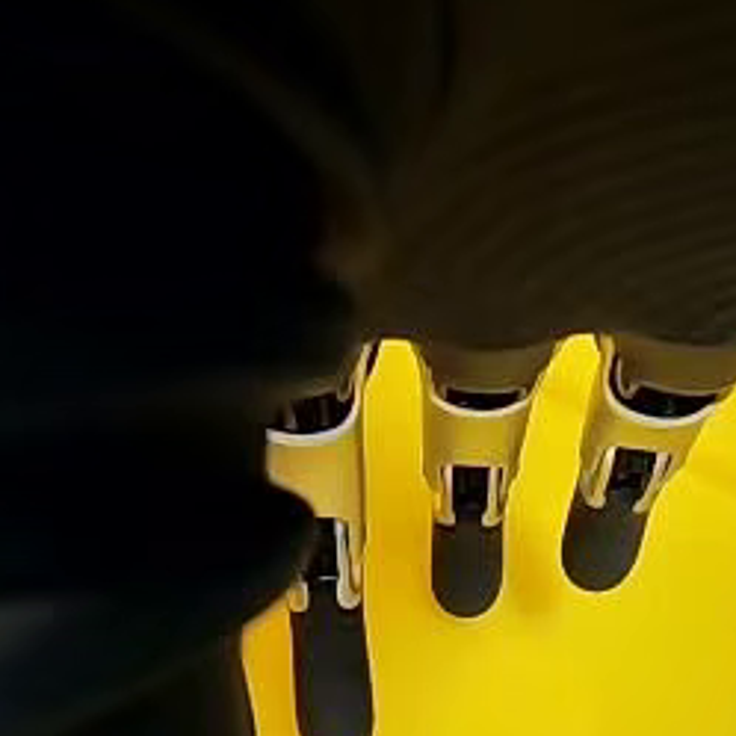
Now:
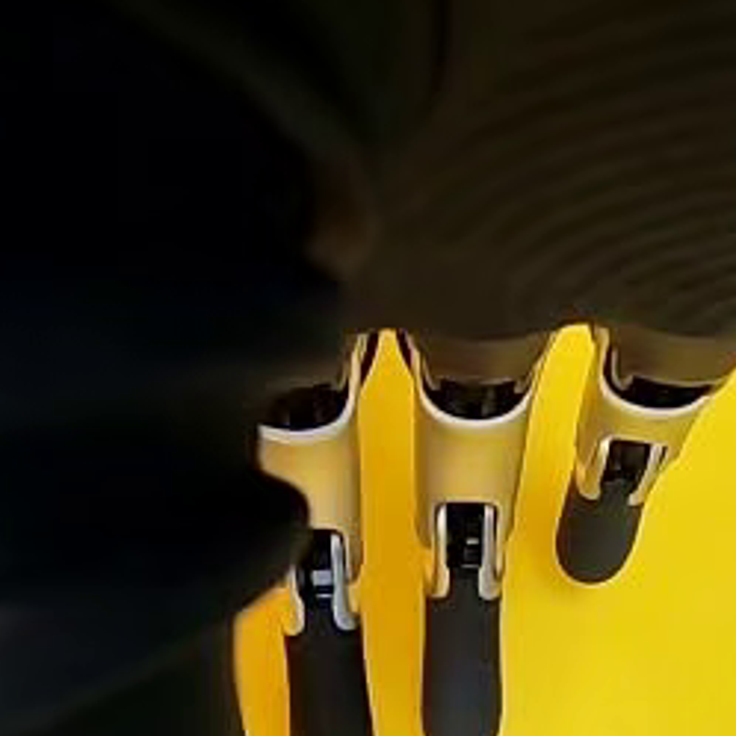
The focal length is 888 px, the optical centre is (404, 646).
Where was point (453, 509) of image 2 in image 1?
moved
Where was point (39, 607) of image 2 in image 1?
on the gripper
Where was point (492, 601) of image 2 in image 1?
moved
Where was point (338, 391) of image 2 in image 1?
on the gripper
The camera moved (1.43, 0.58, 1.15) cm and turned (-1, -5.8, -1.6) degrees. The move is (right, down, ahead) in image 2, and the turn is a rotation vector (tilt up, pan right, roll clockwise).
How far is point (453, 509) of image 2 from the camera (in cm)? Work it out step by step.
Match in image 1: it moved, so can't triangulate
Depth by eye ≈ 13.8 cm
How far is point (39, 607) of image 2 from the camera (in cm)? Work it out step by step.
Match in image 1: it moves with the camera, so can't triangulate
Depth by eye ≈ 5.1 cm
